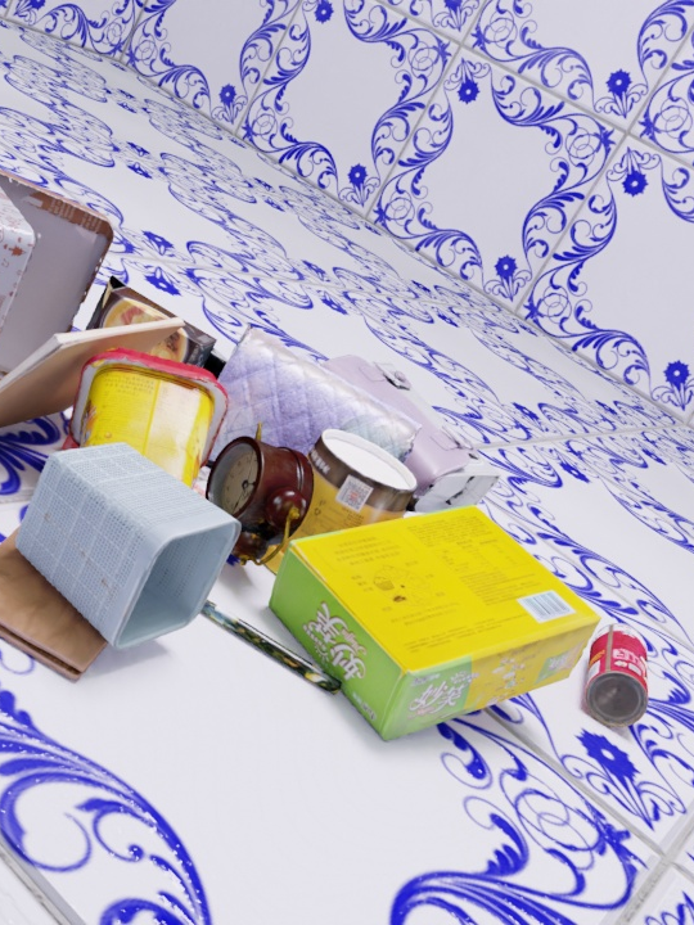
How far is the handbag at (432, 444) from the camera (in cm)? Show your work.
Opposite edges: (330, 358), (474, 504)
Real span ≈ 22.8 cm
Apparent span = √((474 − 330)² + (504 − 358)²) = 205 px
Focal length ≈ 1180 px
Depth = focal length × real span ÷ apparent span = 1180 × 22.8 ÷ 205 = 131.2 cm
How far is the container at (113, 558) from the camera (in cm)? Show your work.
Opposite edges: (35, 488), (204, 603)
Real span ≈ 13.4 cm
Apparent span = √((204 − 35)² + (603 − 488)²) = 204 px
Depth = focal length × real span ÷ apparent span = 1180 × 13.4 ÷ 204 = 77.5 cm
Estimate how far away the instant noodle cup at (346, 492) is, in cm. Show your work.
Opposite edges: (290, 540), (416, 479)
Real span ≈ 12.1 cm
Apparent span = √((416 − 290)² + (540 − 479)²) = 140 px
Depth = focal length × real span ÷ apparent span = 1180 × 12.1 ÷ 140 = 102.0 cm
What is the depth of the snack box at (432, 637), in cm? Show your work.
Opposite edges: (270, 602), (597, 623)
Real span ≈ 25.7 cm
Apparent span = √((597 − 270)² + (623 − 602)²) = 328 px
Depth = focal length × real span ÷ apparent span = 1180 × 25.7 ÷ 328 = 92.5 cm
